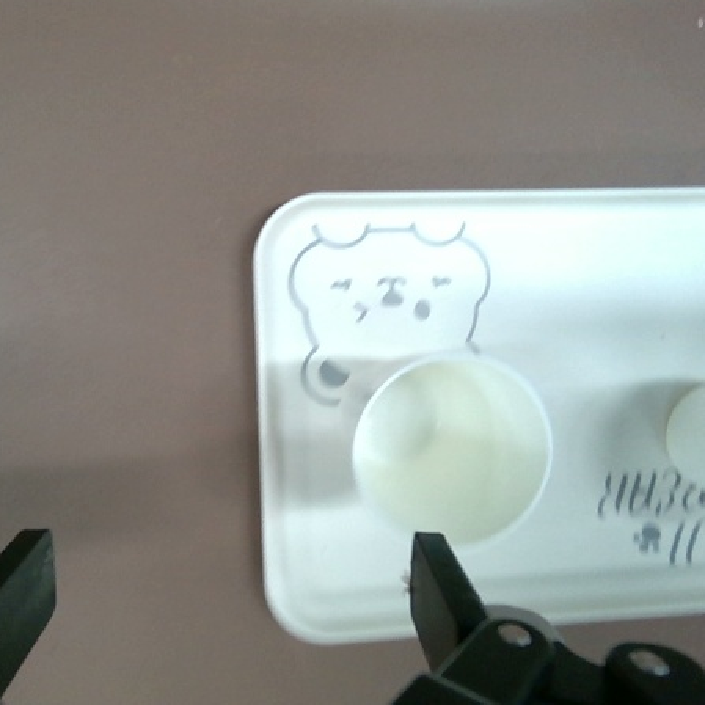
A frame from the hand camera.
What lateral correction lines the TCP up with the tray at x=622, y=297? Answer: Right 19.5 centimeters
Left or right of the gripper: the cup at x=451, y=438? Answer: Right
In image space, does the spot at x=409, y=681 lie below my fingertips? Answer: Yes
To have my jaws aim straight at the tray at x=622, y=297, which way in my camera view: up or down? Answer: Up
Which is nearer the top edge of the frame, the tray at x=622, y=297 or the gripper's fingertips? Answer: The tray at x=622, y=297
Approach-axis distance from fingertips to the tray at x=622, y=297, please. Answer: About 15.9 centimeters
